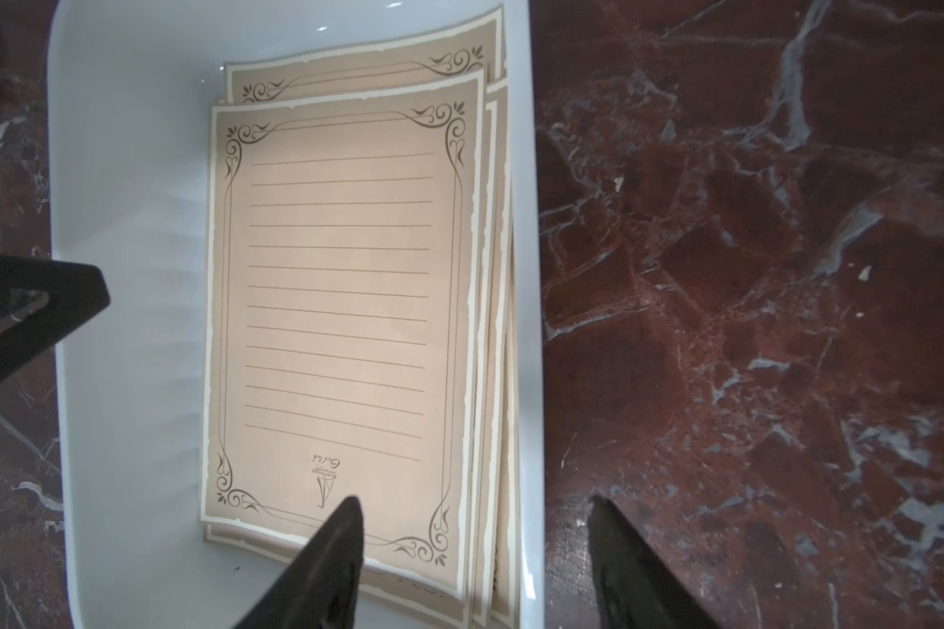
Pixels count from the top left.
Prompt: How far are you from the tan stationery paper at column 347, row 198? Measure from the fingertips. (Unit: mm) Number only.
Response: 177

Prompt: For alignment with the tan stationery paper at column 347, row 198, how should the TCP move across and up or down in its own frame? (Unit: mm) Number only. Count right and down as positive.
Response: [-75, -41]

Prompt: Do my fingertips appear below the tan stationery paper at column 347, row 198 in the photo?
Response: yes

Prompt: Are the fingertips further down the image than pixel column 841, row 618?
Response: no

